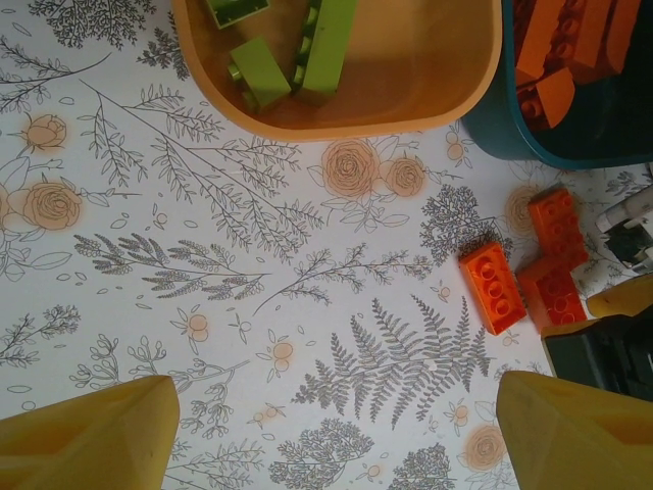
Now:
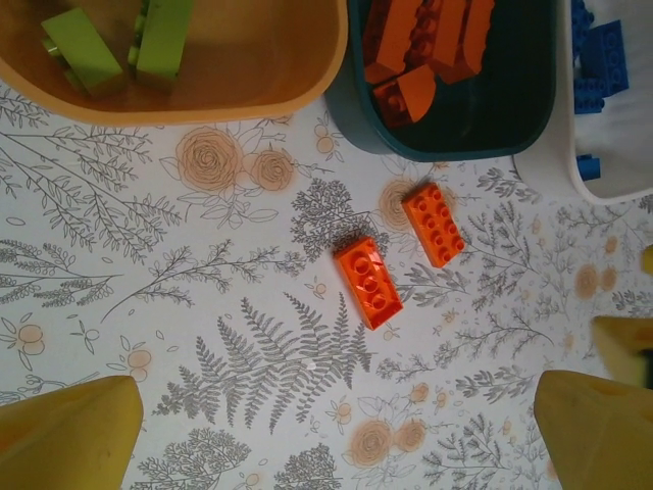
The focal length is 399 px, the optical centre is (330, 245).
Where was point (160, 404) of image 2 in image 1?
[298, 393]
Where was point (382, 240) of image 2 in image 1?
[505, 246]
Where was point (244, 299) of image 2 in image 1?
[375, 300]
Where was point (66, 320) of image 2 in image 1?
[226, 312]
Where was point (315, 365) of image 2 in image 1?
[436, 367]
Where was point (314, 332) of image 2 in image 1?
[437, 334]
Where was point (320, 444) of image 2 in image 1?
[437, 444]
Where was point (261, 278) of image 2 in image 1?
[391, 280]
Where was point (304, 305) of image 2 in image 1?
[429, 308]
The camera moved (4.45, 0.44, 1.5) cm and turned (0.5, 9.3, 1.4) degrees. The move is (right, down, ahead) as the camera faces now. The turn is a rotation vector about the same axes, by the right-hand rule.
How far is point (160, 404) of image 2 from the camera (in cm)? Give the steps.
In image 1: (298, 393)
Lens distortion: small
Without the rotation = (298, 393) rotated by (-0.5, -9.3, -1.4) degrees = (235, 402)
Disparity in x = 235 - 160 = 75 px
Pixels from centre = 235 - 330 = -95 px
Depth = (focal length * move right - pixels from centre * move ahead) / disparity = (399 * 4.45 - (-95) * 1.5) / 75 = (1775.55 - (-142.5)) / 75 = 1918.05 / 75 = 25.6 cm
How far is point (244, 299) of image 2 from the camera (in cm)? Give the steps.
In image 1: (375, 300)
Lens distortion: small
Without the rotation = (375, 300) rotated by (-0.5, -9.3, -1.4) degrees = (311, 303)
Disparity in x = 311 - 244 = 67 px
Pixels from centre = 311 - 330 = -19 px
Depth = (focal length * move right - pixels from centre * move ahead) / disparity = (399 * 4.45 - (-19) * 1.5) / 67 = (1775.55 - (-28.5)) / 67 = 1804.05 / 67 = 26.9 cm
